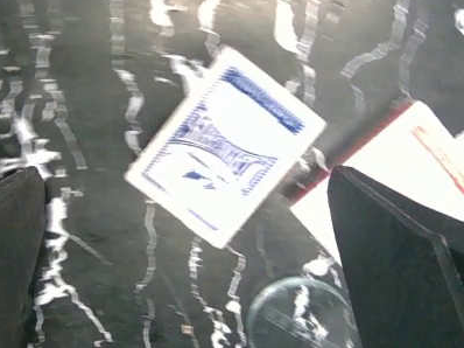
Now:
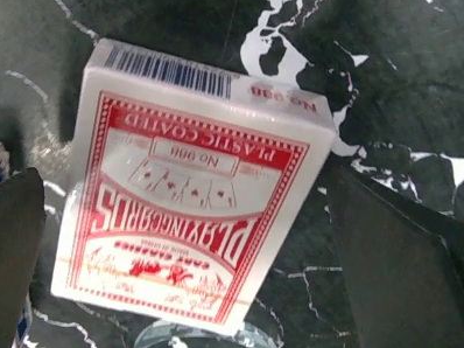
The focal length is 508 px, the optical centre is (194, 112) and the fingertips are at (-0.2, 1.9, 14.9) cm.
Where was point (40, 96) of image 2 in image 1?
[361, 107]
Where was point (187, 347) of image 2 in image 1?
[305, 300]
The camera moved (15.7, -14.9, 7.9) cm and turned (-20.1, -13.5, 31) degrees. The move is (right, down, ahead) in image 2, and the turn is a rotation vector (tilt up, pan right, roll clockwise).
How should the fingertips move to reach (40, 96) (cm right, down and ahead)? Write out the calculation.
Match in image 1: (361, 107)
Lens distortion: small
Corrected for the turn = (361, 107) rotated by (20.1, 13.5, -31) degrees = (442, -229)
Disparity in x = 442 - 40 = 402 px
Pixels from centre = 442 - 194 = 248 px
Depth = (focal length × move right - pixels from centre × move ahead) / disparity = (508 × 15.7 - 248 × 7.9) / 402 = (7975.6 - 1959.2) / 402 = 6016.4 / 402 = 15.0 cm
Right of the camera = (x - centre x) × depth / focal length = (40 - 194) × 15.0 / 508 = -4.5 cm
Down from the camera = (y - centre y) × depth / focal length = (96 - 112) × 15.0 / 508 = -0.5 cm
From the fingertips = (right, down, depth) - fingertips = (-4.5, -0.5, 15.0) - (-0.2, 1.9, 14.9) = (-4.3, -2.4, 0.1) cm
Between the fingers? no
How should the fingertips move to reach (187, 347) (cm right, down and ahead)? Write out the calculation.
Match in image 1: (305, 300)
Lens distortion: small
Corrected for the turn = (305, 300) rotated by (20.1, 13.5, -31) degrees = (467, 10)
Disparity in y = 10 - 347 = -337 px
Pixels from centre = 10 - 112 = -102 px
Depth = (focal length × move down - pixels from centre × move ahead) / disparity = (508 × (-14.9) - (-102) × 7.9) / (-337) = (-7569.2 - (-805.8)) / (-337) = -6763.4 / (-337) = 20.1 cm
Right of the camera = (x - centre x) × depth / focal length = (187 - 194) × 20.1 / 508 = -0.3 cm
Down from the camera = (y - centre y) × depth / focal length = (347 - 112) × 20.1 / 508 = 9.3 cm
From the fingertips = (right, down, depth) - fingertips = (-0.3, 9.3, 20.1) - (-0.2, 1.9, 14.9) = (-0.1, 7.4, 5.2) cm
Between the fingers? no
